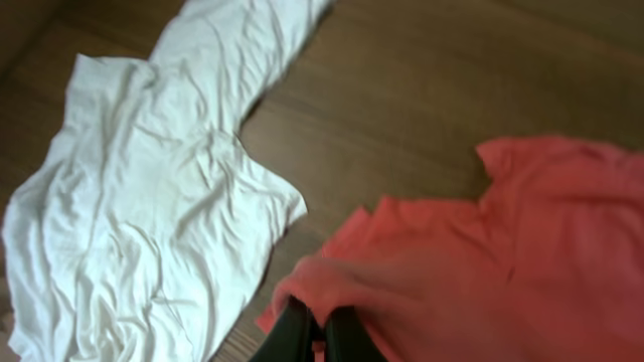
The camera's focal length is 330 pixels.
Operator: How far back from the lens is the spot at (22, 76)?
Options: 0.432 m | 0.211 m
Robot: 0.432 m
Operator: the camera and the spot at (17, 281) less than 0.2 m apart?
Options: Yes | No
Robot: No
Operator: Tell me the distance from the viewpoint to the spot at (69, 103).
Options: 0.839 m | 0.409 m
Robot: 0.409 m
Operator: the camera and the spot at (100, 308) more than 0.2 m apart?
Options: Yes | No
Robot: Yes
Operator: Please tell me the depth of the spot at (260, 233) as seen from the camera.
Options: 0.354 m | 1.010 m | 0.598 m | 1.706 m
Robot: 0.354 m
Operator: how far away is the spot at (69, 103) from the spot at (22, 76)
Options: 0.031 m | 0.092 m | 0.053 m
Robot: 0.092 m
